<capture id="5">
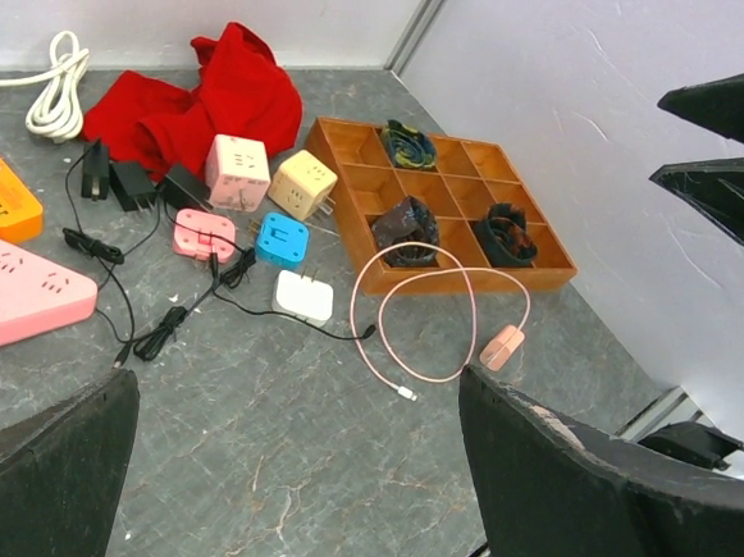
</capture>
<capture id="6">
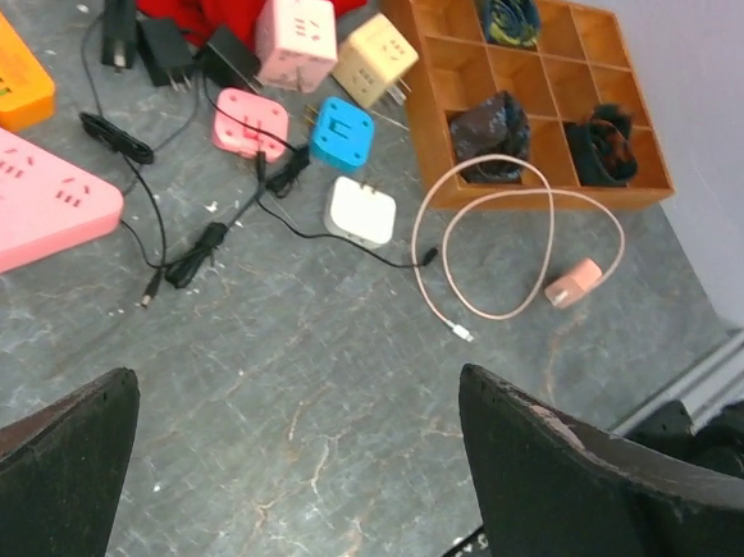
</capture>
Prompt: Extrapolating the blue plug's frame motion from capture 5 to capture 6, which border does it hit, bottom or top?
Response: Top

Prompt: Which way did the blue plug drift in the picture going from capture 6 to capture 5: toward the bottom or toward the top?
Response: Toward the bottom

